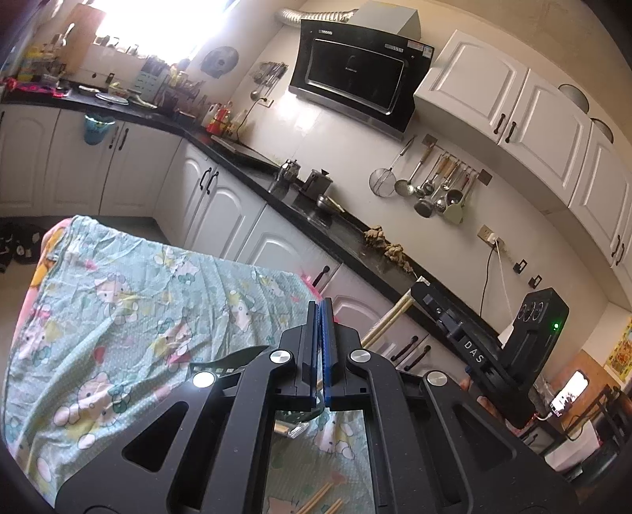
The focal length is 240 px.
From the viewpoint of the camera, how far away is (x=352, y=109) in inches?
48.73

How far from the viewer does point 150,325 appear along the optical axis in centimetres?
34.3

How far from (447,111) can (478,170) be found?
40.8 cm

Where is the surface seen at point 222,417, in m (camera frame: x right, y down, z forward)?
(-0.030, 0.053, 0.061)

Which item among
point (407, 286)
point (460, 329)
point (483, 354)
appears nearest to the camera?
point (483, 354)

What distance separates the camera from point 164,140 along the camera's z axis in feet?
3.64

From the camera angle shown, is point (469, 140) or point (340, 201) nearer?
point (469, 140)

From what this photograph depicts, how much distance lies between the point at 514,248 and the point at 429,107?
0.85 meters

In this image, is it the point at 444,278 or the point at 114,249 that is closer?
the point at 114,249

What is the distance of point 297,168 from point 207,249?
0.64m

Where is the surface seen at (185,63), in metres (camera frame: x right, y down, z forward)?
(-0.969, -1.401, 1.197)

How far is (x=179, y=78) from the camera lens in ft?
4.00

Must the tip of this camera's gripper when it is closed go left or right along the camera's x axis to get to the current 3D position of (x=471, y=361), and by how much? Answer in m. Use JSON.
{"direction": "right", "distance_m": 0.119}

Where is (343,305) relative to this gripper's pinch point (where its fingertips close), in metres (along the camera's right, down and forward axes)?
(0.096, 0.152, 0.708)

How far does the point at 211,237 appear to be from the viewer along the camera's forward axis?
1.12 m

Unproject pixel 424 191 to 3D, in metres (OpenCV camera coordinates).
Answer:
(0.577, -0.323, 1.178)

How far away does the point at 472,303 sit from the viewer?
3.612ft

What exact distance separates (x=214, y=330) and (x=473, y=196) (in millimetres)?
1297

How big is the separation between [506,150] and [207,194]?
1.41m

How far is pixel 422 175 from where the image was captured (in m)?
1.19

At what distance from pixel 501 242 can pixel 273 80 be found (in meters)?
1.93

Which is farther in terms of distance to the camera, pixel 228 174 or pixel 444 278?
pixel 444 278

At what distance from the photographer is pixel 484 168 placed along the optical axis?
40.61 inches

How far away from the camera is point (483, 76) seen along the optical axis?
2.354ft

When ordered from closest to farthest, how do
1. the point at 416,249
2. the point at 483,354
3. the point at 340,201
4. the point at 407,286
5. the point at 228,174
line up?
1. the point at 483,354
2. the point at 407,286
3. the point at 228,174
4. the point at 416,249
5. the point at 340,201

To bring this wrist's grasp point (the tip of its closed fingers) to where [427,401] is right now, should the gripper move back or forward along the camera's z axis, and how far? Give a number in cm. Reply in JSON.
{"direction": "back", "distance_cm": 7.1}

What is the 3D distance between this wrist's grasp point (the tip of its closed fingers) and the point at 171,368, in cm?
32.2
